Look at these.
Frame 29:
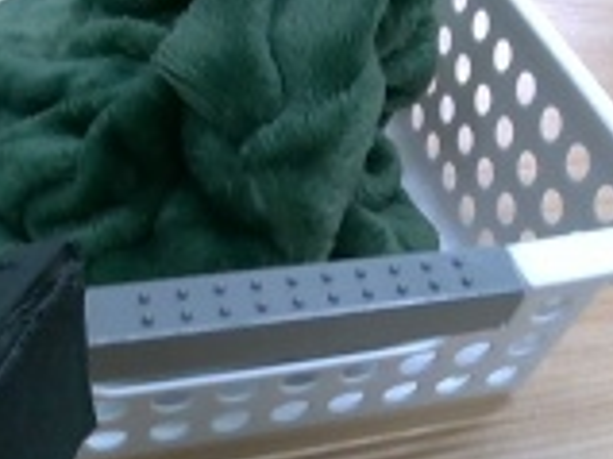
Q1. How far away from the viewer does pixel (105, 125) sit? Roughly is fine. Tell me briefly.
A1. It's roughly 8 in from the lens.

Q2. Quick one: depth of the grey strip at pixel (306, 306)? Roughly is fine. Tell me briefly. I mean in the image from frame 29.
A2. Looks like 6 in.

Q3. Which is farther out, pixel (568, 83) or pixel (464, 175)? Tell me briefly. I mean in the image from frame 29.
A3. Pixel (464, 175), by depth.

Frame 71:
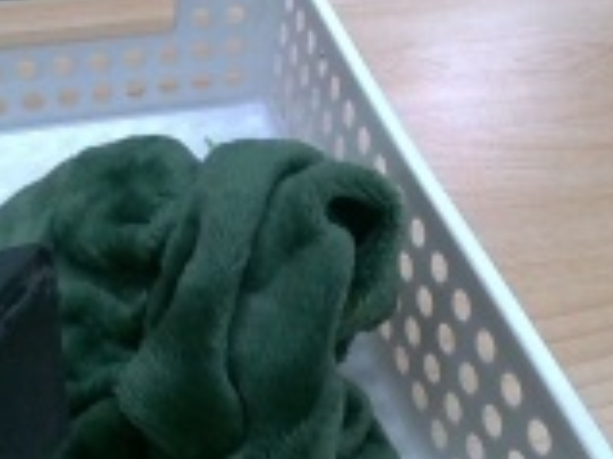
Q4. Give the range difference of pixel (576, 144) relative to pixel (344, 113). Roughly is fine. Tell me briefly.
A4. Roughly 4 in farther from the camera.

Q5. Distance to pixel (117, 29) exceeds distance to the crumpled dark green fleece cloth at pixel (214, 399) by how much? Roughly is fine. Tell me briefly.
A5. The gap is 9 in.

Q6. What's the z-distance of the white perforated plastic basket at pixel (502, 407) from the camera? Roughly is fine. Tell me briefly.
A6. It's about 9 in away.

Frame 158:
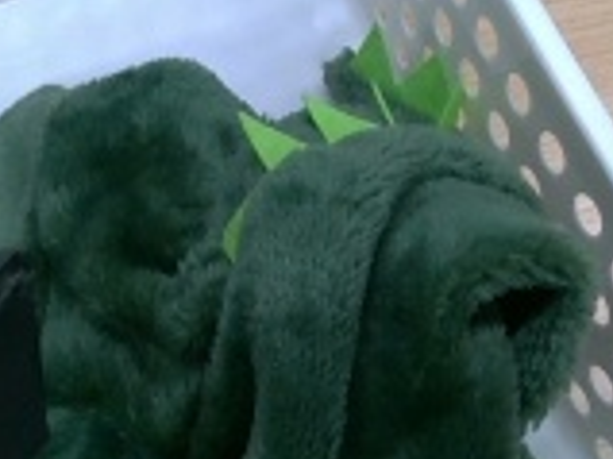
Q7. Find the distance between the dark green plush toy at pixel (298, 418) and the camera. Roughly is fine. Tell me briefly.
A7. The dark green plush toy at pixel (298, 418) sits about 4 in away.

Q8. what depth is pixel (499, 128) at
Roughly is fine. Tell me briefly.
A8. It's 7 in away.

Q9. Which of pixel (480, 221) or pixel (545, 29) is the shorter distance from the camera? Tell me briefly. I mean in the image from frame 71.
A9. Pixel (480, 221) is in front.

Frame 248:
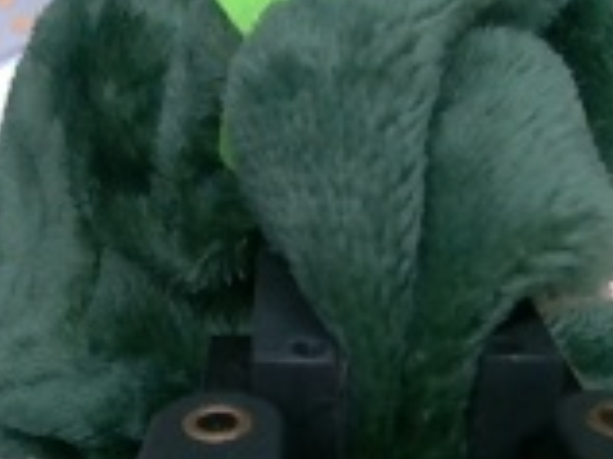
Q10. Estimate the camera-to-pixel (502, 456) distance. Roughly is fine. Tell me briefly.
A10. The camera is 3 in from pixel (502, 456).

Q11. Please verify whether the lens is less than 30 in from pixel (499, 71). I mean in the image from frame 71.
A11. Yep.

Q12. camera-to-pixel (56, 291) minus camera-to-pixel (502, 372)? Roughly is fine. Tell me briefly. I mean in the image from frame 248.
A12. My estimate is 2 in.

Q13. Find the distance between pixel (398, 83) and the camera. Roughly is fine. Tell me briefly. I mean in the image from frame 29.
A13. 10 in or so.

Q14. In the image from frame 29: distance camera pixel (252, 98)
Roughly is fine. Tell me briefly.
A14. Estimated at 7 in.

